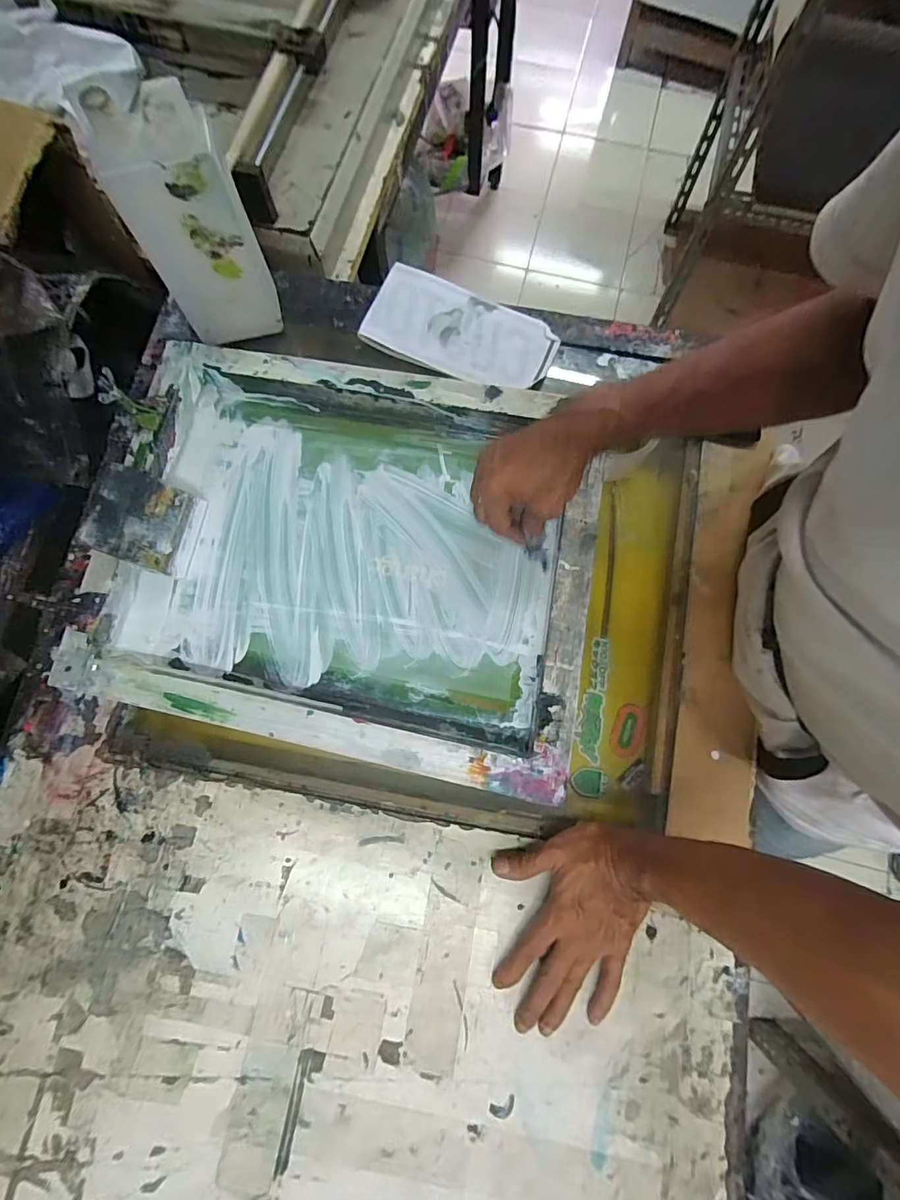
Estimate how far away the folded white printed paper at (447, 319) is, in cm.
57.2
